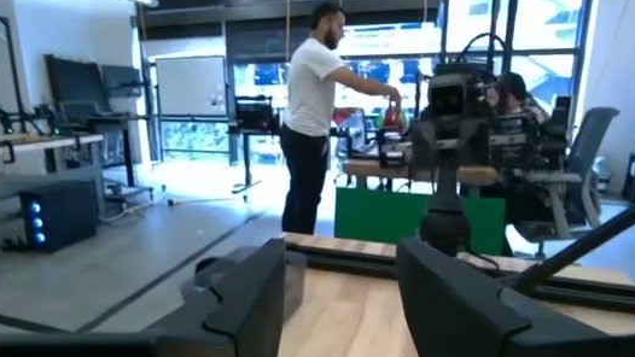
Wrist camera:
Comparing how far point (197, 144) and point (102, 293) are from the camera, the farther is point (197, 144).
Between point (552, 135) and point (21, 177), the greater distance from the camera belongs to point (21, 177).
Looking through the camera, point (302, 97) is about 2.16 m away.
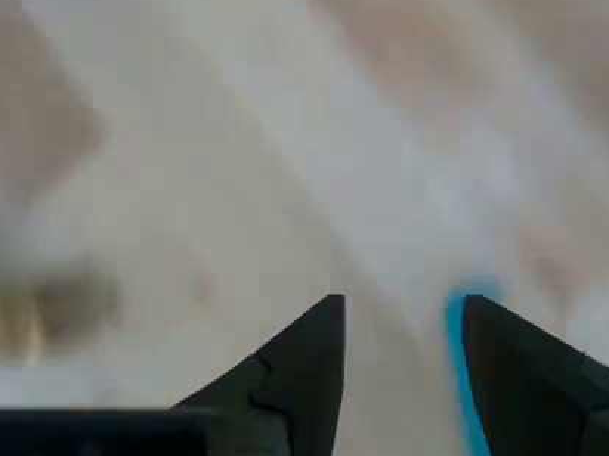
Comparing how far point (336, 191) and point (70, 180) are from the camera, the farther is point (70, 180).
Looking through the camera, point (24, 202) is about 0.19 m away.
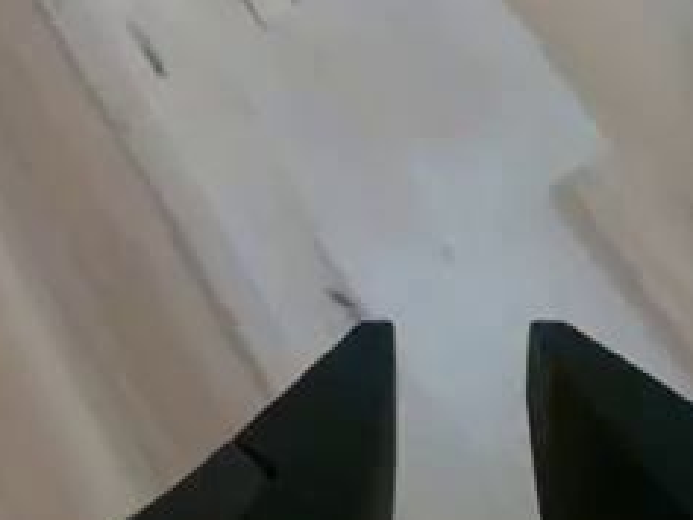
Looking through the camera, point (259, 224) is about 0.22 m away.
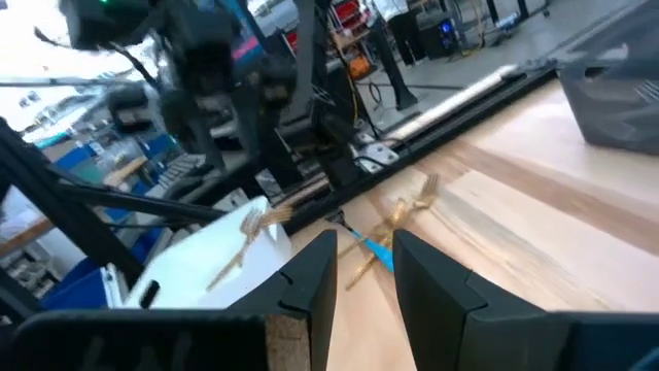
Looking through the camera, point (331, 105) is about 0.48 m away.
